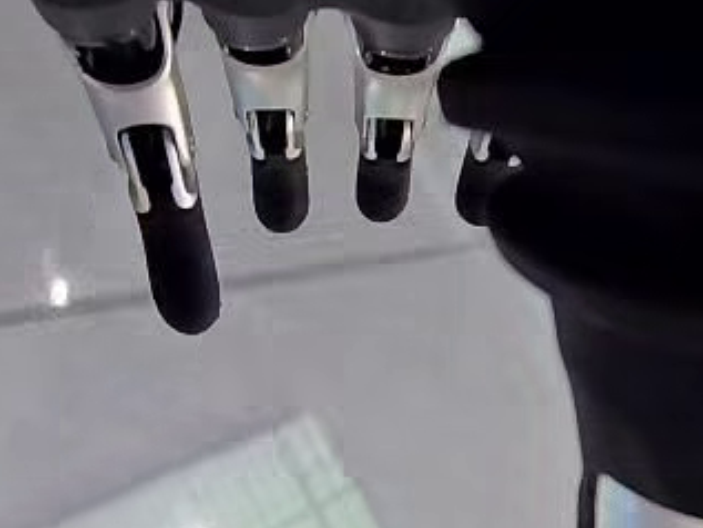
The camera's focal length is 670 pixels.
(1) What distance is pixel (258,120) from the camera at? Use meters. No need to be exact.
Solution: The depth is 0.17 meters.
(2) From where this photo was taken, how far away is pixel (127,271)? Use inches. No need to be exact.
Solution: Maybe 29 inches.
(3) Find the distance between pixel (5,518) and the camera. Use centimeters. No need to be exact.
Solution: It's roughly 51 centimeters from the lens.
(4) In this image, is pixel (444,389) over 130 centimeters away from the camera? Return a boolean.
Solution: false
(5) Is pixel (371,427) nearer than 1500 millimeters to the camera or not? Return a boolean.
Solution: true
